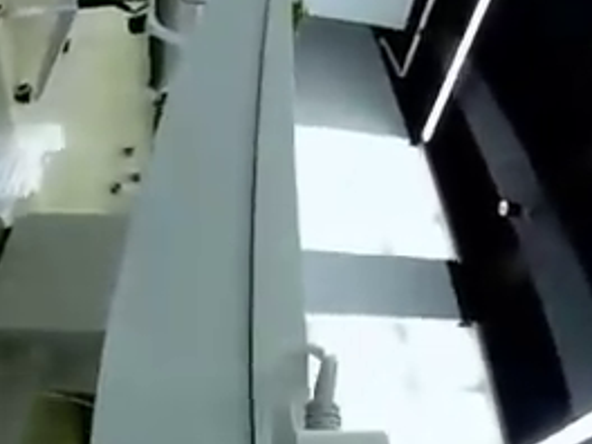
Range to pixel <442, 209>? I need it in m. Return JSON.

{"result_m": 4.40}

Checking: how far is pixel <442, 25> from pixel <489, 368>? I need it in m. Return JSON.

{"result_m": 3.68}

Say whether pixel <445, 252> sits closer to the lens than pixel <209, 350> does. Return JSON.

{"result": false}

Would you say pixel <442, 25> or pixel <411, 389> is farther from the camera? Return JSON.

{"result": "pixel <442, 25>"}

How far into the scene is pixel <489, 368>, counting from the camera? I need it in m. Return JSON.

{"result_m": 3.34}

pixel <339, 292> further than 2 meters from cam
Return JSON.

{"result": true}

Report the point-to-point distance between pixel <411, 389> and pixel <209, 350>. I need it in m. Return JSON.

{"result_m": 3.36}

